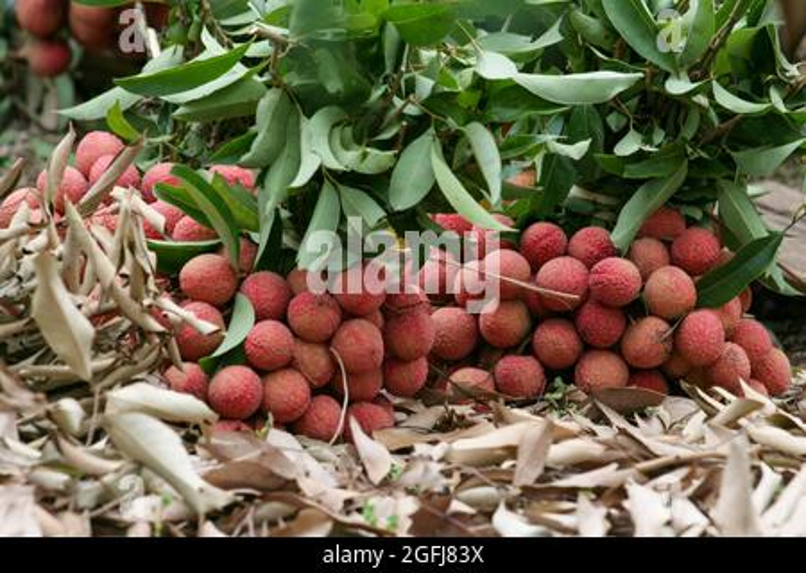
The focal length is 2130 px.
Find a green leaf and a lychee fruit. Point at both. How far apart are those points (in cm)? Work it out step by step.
Green leaf: at (181, 76), depth ≈ 117.6 cm
Lychee fruit: at (647, 342), depth ≈ 128.7 cm
Offset across the image ≈ 30.8 cm
Depth offset = 128.7 - 117.6 = 11.1 cm
Distance = √(offset across the image² + depth offset²) = √(30.8² + 11.1²) = 32.7 cm
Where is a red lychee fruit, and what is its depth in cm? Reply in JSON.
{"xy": [701, 337], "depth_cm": 128.4}
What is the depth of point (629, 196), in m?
1.335
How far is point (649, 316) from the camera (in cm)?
129.7
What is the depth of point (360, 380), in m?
1.218
